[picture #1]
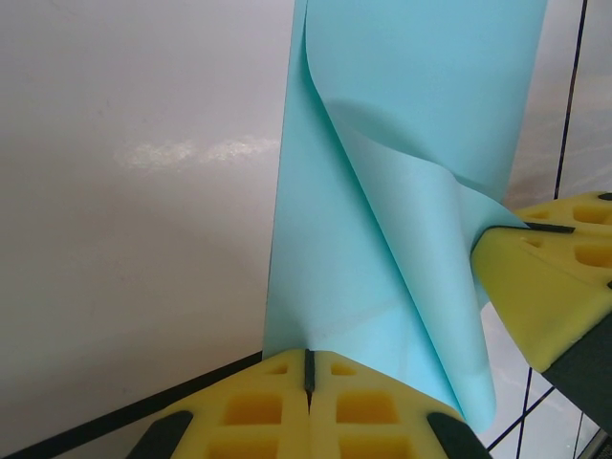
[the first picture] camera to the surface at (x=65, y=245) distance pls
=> 60 millimetres
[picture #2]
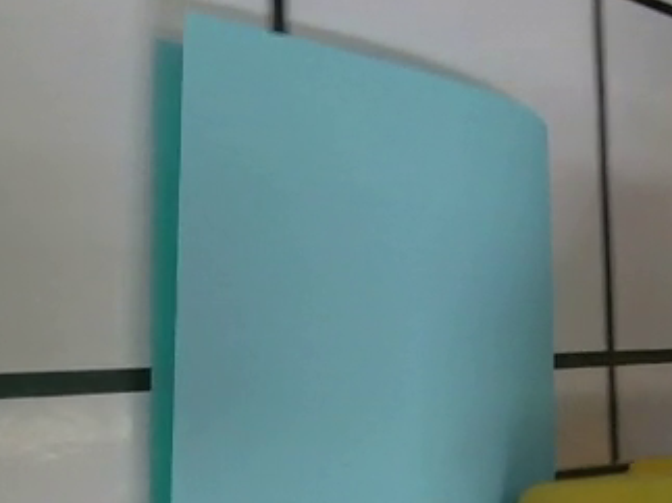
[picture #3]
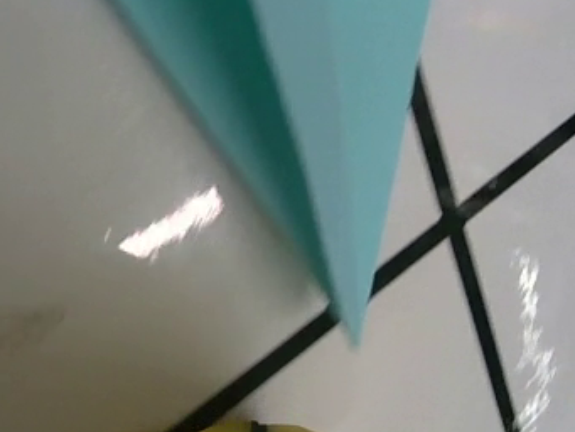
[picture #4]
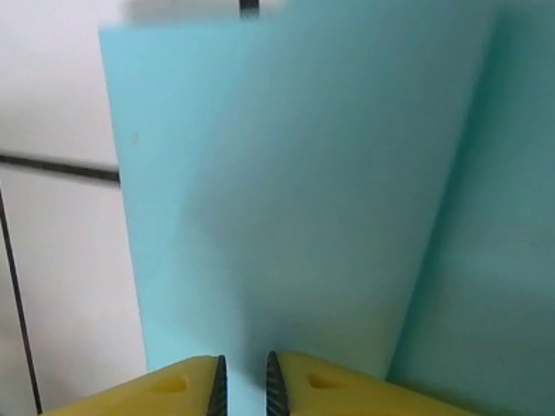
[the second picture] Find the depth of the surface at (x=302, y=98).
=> 165 millimetres
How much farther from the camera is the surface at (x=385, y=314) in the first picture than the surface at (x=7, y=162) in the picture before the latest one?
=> 43 millimetres
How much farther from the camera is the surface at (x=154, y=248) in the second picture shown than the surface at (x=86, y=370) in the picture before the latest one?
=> 63 millimetres
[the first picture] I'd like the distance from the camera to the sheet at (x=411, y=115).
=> 101 millimetres
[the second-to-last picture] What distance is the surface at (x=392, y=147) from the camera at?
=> 93 millimetres
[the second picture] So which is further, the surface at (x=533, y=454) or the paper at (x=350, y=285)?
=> the surface at (x=533, y=454)
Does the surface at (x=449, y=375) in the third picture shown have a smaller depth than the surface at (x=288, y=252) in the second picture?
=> yes
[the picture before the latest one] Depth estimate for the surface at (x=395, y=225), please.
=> 102 millimetres
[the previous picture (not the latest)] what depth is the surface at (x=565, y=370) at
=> 137 millimetres
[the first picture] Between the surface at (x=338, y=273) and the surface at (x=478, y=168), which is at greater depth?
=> the surface at (x=478, y=168)
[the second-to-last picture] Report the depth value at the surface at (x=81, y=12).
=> 69 millimetres
